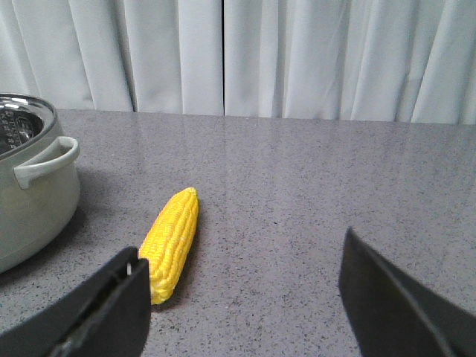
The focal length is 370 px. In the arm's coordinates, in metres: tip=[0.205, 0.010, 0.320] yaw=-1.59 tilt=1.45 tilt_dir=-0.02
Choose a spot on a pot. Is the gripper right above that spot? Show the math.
Pot: pixel (39, 176)
Spot straight below the gripper: below the image
Gap right in the image ~ -0.193 m
Gap up in the image ~ 0.218 m
Image right, in the arm's axes = (cos(yaw), sin(yaw)) = (cos(-1.59), sin(-1.59)) = (-0.019, -1.000)
Image up, in the arm's axes = (-sin(yaw), cos(yaw)) = (1.000, -0.019)
Move = gap right * image right + gap up * image up = -0.193 * (-0.019, -1.000) + 0.218 * (1.000, -0.019) = (0.222, 0.189) m
Goal = tip + move = (0.205, 0.010) + (0.222, 0.189) = (0.427, 0.199) m
Distance to move = sqrt(0.222**2 + 0.189**2) = 0.292 m
Lined up (within 0.02 m)? 0.292 >= 0.02, so no
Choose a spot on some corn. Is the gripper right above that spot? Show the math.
Corn: pixel (166, 245)
Spot straight below the gripper: below the image
Gap right in the image ~ -0.079 m
Gap up in the image ~ 0.198 m
Image right, in the arm's axes = (cos(yaw), sin(yaw)) = (cos(-1.59), sin(-1.59)) = (-0.019, -1.000)
Image up, in the arm's axes = (-sin(yaw), cos(yaw)) = (1.000, -0.019)
Move = gap right * image right + gap up * image up = -0.079 * (-0.019, -1.000) + 0.198 * (1.000, -0.019) = (0.200, 0.075) m
Goal = tip + move = (0.205, 0.010) + (0.200, 0.075) = (0.405, 0.085) m
Distance to move = sqrt(0.200**2 + 0.075**2) = 0.214 m
Lined up (within 0.02 m)? 0.214 >= 0.02, so no
